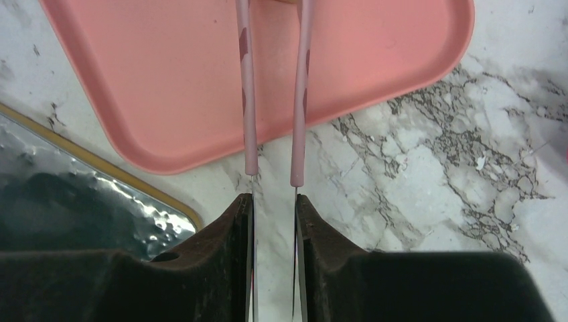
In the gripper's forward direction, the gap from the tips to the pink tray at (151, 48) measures 8.2 centimetres.
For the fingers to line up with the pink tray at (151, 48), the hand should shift 7.5 centimetres left.
